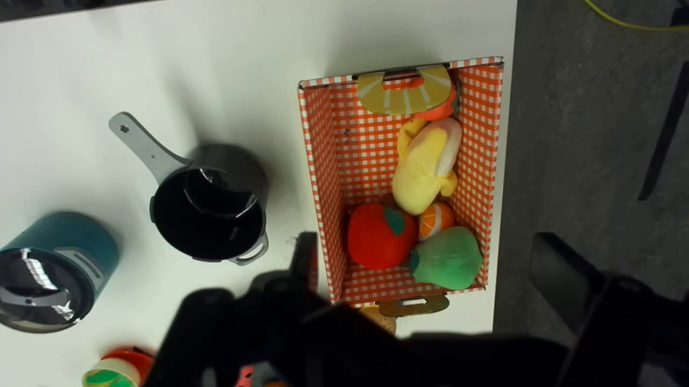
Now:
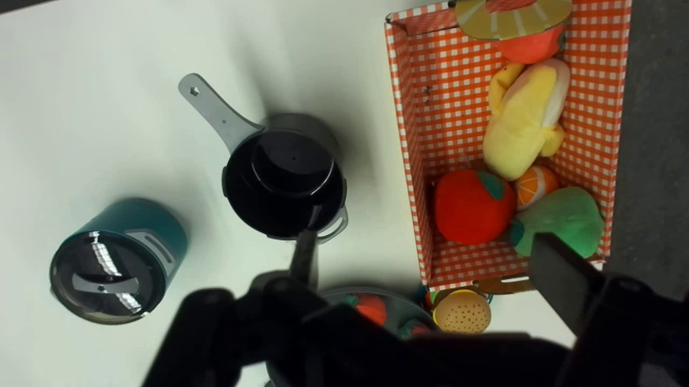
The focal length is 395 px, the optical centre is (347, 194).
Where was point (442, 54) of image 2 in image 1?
[359, 103]
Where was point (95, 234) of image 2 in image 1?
[23, 250]
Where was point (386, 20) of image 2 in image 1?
[299, 86]
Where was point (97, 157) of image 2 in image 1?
[28, 172]
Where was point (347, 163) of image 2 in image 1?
[273, 189]
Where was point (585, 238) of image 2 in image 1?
[463, 272]
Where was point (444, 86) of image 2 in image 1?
[361, 130]
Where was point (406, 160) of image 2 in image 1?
[316, 201]
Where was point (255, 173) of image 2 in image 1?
[188, 196]
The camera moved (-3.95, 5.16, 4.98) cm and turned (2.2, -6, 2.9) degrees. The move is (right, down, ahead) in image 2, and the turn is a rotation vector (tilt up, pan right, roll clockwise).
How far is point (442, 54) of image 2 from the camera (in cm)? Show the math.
Same point in image 1: (359, 103)
Lens distortion: small
Without the rotation = (359, 103) rotated by (-2.2, 6, -2.9) degrees = (396, 117)
Disparity in y = 117 - 54 = 63 px
Pixels from centre = 117 - 194 = -77 px
Depth = (focal length * move down - pixels from centre * move ahead) / disparity = (395 * 5.16 - (-77) * 4.98) / 63 = (2038.2 - (-383.46)) / 63 = 2421.66 / 63 = 38.4 cm
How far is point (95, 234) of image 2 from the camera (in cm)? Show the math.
Same point in image 1: (23, 250)
Lens distortion: small
Without the rotation = (23, 250) rotated by (-2.2, 6, -2.9) degrees = (88, 275)
Disparity in y = 275 - 234 = 41 px
Pixels from centre = 275 - 194 = 81 px
Depth = (focal length * move down - pixels from centre * move ahead) / disparity = (395 * 5.16 - 81 * 4.98) / 41 = (2038.2 - 403.38) / 41 = 1634.82 / 41 = 39.9 cm
